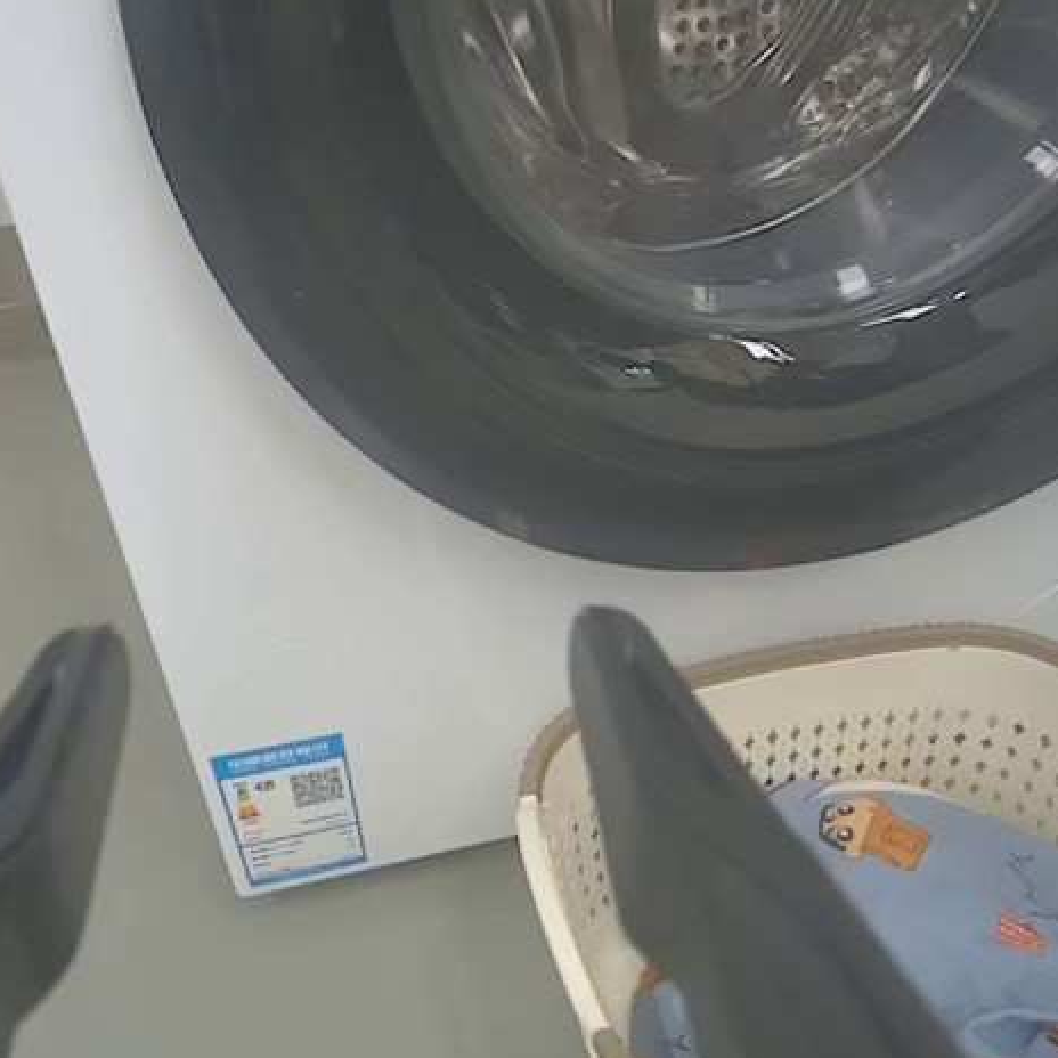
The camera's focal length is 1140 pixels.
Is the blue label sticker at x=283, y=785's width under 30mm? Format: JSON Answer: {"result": false}
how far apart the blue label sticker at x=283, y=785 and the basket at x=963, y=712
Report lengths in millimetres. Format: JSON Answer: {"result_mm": 332}
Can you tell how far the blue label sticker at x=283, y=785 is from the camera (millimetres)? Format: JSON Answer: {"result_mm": 542}
